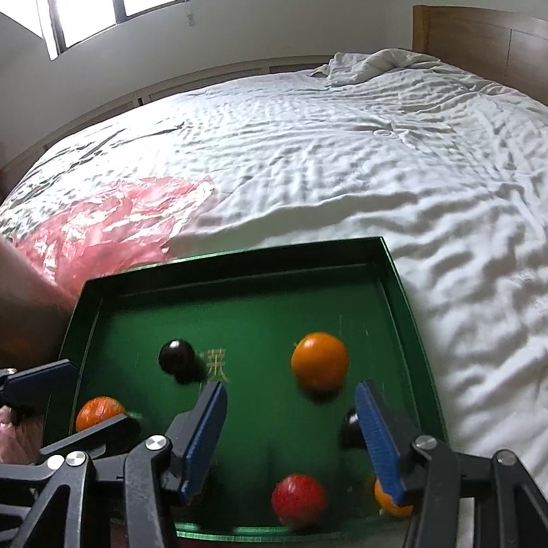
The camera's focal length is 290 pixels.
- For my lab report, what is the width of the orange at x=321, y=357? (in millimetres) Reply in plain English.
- The width of the orange at x=321, y=357 is 37 millimetres.
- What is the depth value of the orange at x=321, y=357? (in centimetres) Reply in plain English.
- From where the picture was taken, the orange at x=321, y=357 is about 17.8 centimetres away.
